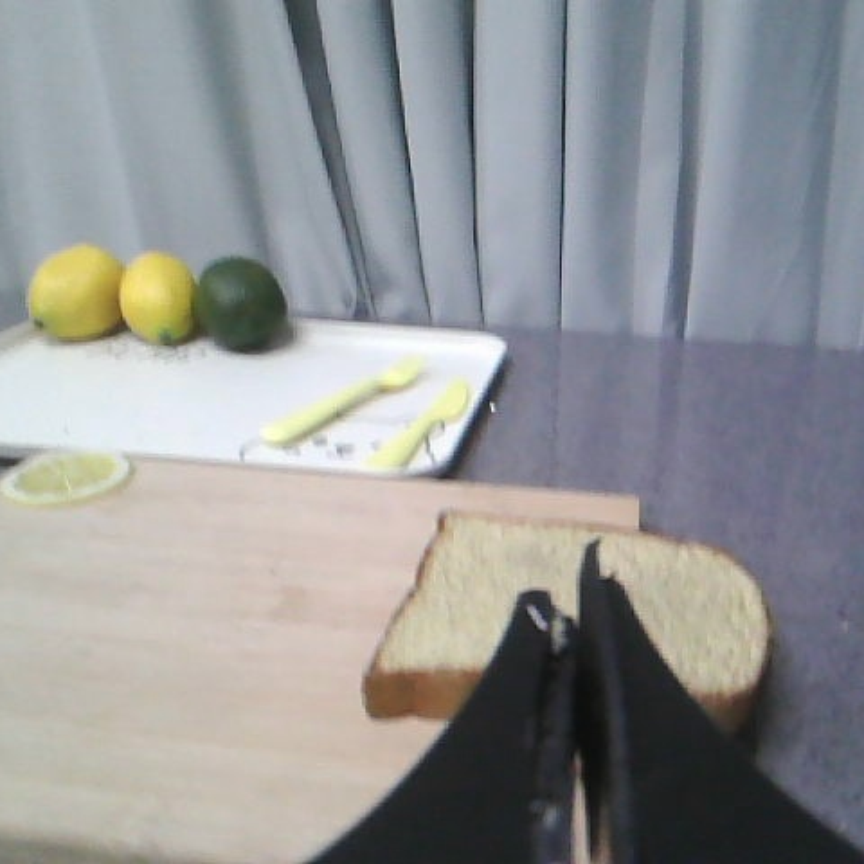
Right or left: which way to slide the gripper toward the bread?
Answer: The answer is right.
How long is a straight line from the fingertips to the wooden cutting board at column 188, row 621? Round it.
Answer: About 11 in straight-line.
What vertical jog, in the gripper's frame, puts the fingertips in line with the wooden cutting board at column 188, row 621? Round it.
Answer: You'd move 5 in down.
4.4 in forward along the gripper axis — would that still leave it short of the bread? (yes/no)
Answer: yes
